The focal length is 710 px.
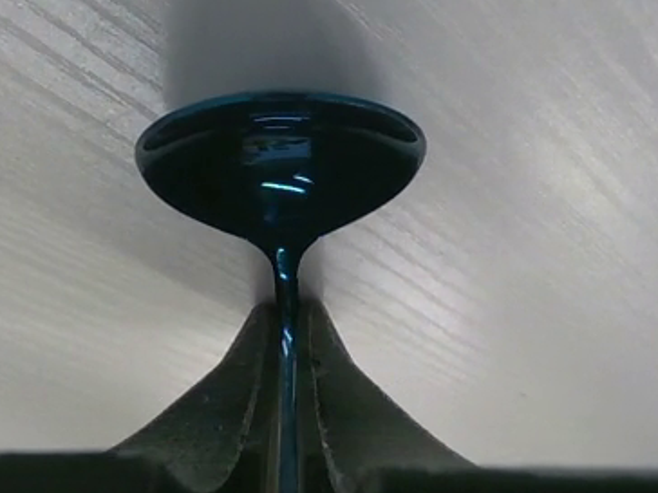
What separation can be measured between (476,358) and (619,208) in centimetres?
5.4

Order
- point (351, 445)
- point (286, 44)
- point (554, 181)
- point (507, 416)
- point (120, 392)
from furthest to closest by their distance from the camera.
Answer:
1. point (507, 416)
2. point (120, 392)
3. point (554, 181)
4. point (286, 44)
5. point (351, 445)

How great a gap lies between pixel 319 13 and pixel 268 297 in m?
0.066

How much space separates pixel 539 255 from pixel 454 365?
42 mm

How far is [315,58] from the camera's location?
0.101 m

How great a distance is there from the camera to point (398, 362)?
16.8 cm

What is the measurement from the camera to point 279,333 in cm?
12.5

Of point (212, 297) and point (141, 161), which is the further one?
point (212, 297)

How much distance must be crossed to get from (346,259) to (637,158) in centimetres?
5.5

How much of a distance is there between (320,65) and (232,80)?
0.043ft

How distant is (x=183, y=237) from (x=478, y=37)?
0.063 m

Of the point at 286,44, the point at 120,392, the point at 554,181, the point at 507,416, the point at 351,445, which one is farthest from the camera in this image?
the point at 507,416

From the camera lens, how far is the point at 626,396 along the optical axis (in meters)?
0.189

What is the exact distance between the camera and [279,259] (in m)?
0.122

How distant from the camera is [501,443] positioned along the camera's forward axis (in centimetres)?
20.6

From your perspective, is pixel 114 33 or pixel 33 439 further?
pixel 33 439

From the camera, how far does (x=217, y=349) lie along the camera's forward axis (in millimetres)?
159

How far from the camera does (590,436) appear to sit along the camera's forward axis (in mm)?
207

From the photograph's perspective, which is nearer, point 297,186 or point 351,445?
point 351,445

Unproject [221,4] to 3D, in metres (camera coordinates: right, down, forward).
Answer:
(-0.014, -0.033, 0.093)

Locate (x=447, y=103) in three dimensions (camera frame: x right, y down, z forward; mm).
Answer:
(18, -22, 109)

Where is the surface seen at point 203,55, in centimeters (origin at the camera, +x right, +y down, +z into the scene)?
(-1.8, -2.7, 9.9)

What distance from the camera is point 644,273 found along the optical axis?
14.7cm
